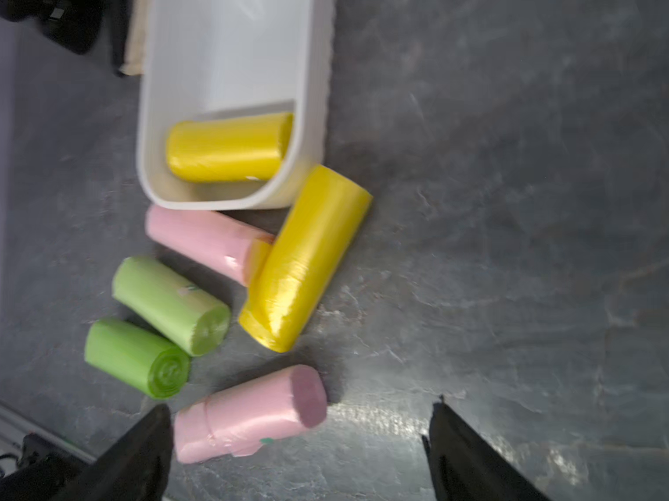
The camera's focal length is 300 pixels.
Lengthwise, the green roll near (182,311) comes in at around 132 mm.
